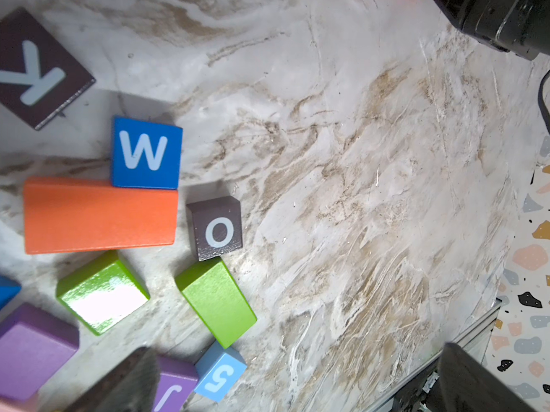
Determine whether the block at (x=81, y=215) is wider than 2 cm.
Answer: yes
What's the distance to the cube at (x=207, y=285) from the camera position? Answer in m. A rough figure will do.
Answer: approximately 0.17 m
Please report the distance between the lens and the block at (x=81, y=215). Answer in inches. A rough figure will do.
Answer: approximately 5 in
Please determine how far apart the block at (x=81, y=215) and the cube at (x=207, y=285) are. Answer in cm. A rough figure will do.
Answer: approximately 8 cm
